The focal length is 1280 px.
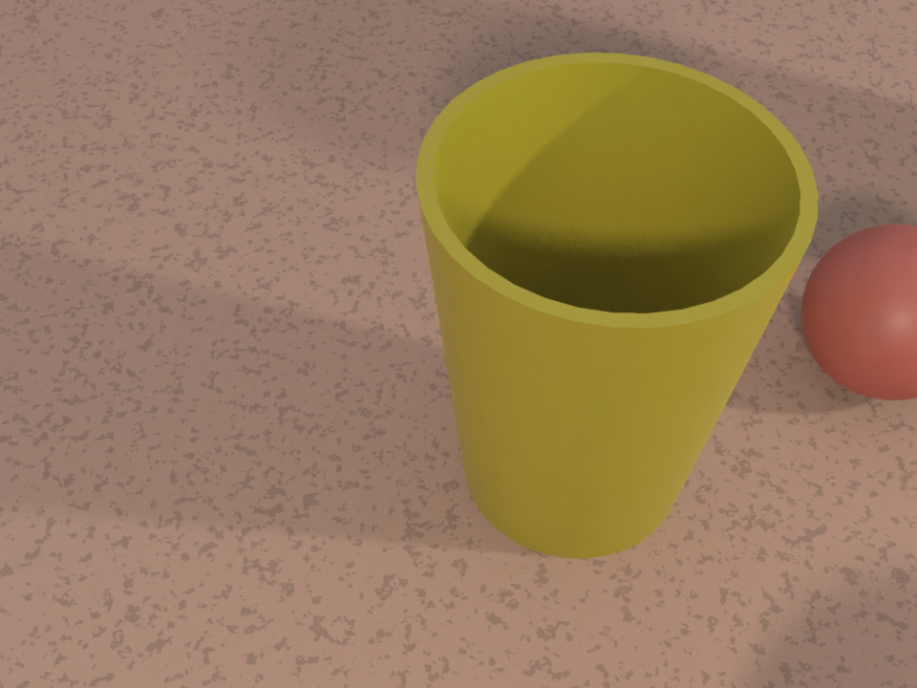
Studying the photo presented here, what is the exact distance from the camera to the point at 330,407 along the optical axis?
29.8 centimetres

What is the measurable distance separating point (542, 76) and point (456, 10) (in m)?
0.17

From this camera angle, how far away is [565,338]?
0.671 ft

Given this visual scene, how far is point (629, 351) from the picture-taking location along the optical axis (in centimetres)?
20.5

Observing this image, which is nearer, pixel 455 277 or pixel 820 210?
pixel 455 277

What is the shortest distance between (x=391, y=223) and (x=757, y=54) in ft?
0.43

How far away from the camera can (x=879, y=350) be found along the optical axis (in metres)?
0.28

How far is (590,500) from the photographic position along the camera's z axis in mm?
250

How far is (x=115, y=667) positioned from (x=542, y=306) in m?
0.12

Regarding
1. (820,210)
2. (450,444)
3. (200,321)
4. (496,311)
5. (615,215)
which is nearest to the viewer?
(496,311)

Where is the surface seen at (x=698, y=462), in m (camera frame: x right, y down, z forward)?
(0.054, 0.027, 0.290)

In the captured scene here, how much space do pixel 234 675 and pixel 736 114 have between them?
146 mm

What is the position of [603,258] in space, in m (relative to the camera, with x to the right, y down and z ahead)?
(0.031, -0.018, 0.274)

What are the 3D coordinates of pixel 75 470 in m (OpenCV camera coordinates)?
(-0.085, 0.028, 0.285)

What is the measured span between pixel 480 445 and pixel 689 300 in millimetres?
54

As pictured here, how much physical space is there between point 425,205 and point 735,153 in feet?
0.21

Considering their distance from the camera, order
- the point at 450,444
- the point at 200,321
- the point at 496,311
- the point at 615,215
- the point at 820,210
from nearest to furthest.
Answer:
the point at 496,311 < the point at 615,215 < the point at 450,444 < the point at 200,321 < the point at 820,210

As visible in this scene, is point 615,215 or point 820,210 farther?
point 820,210

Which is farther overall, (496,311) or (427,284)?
(427,284)

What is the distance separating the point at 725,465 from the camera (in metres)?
0.29

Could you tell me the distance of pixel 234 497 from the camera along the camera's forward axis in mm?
281

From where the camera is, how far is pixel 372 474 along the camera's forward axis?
28.6cm

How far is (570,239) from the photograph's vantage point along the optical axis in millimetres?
271
